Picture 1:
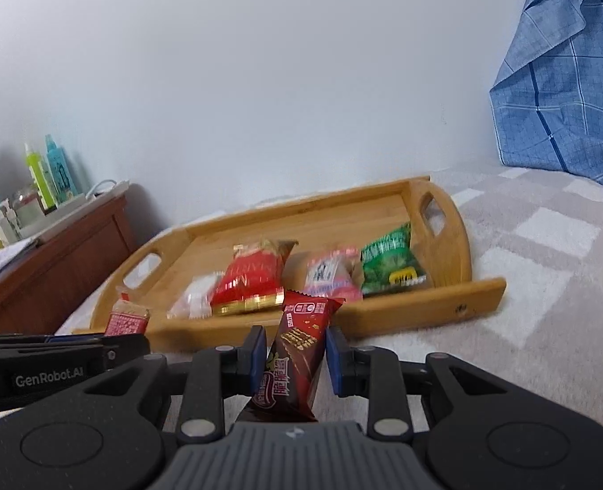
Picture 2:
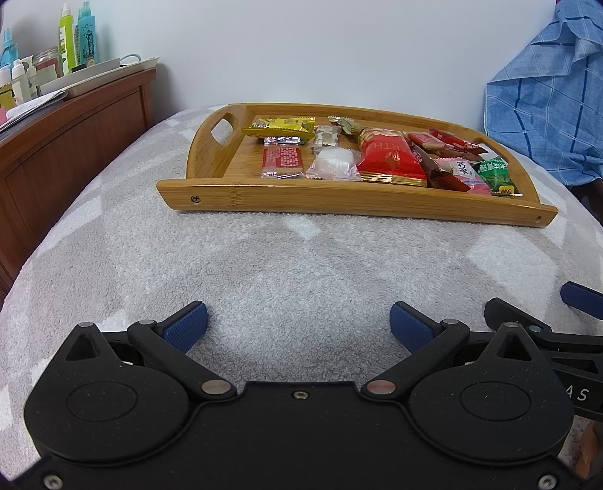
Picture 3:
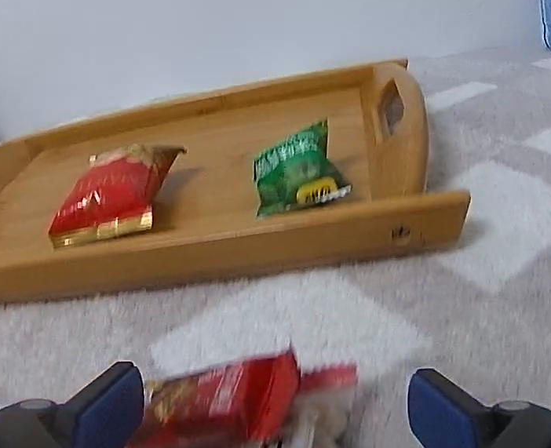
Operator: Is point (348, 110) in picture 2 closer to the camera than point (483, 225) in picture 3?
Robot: No
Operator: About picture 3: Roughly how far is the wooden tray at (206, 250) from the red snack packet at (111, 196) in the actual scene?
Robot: 7.2 centimeters
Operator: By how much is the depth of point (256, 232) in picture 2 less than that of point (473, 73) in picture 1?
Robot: 31.4 centimeters
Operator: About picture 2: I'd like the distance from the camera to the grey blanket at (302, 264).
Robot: 17.9 centimeters
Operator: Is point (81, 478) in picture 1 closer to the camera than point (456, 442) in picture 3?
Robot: Yes
